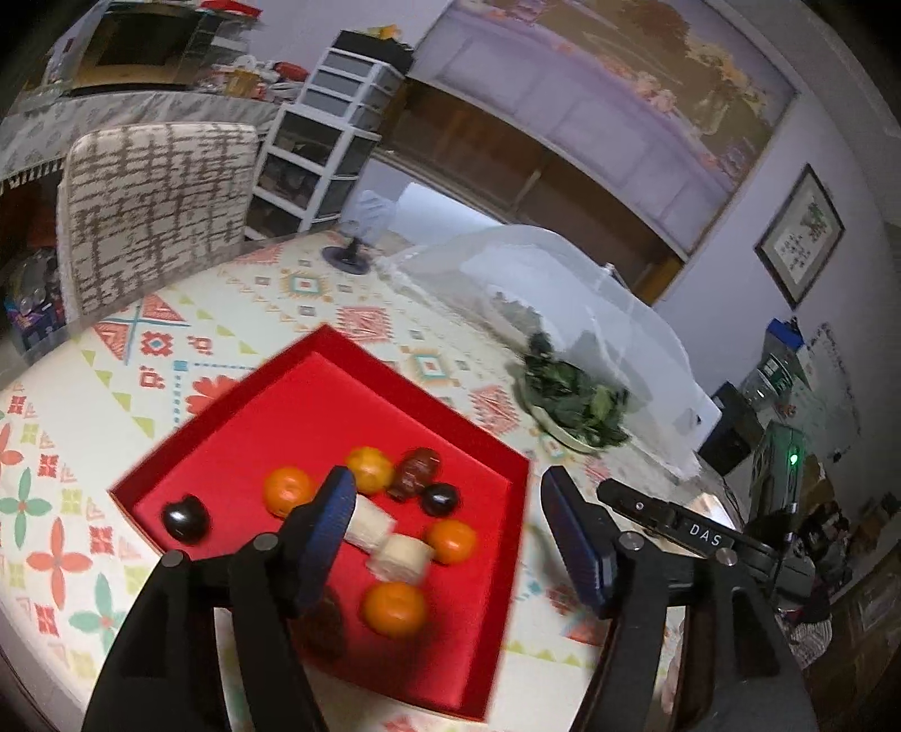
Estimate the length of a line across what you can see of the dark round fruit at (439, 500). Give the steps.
Physical span: about 2.8 cm
Endpoints: (420, 500), (459, 500)
Apparent span = 459 - 420 = 39 px
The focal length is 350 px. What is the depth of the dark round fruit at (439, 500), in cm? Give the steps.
Depth = focal length * physical span / apparent span = 350 * 2.8 / 39 = 25.1 cm
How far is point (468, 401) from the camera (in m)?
0.390
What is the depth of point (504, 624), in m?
0.174
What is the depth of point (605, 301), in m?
0.597
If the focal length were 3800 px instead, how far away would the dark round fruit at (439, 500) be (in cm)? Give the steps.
Depth = focal length * physical span / apparent span = 3800 * 2.8 / 39 = 272.8 cm
